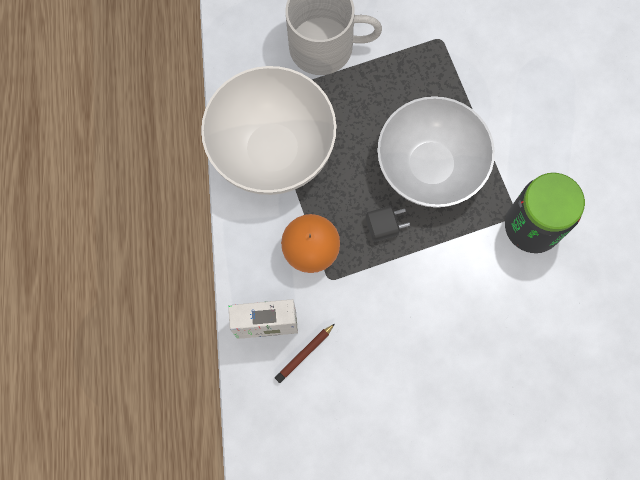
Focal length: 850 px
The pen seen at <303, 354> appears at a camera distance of 103.7 centimetres.
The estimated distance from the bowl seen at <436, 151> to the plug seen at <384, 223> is 12.5 centimetres.
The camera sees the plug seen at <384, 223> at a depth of 106.4 centimetres.
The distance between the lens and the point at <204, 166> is 193.5 centimetres.
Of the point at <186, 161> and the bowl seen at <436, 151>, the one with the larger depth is the point at <186, 161>.
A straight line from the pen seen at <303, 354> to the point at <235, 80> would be 35.2 centimetres long.
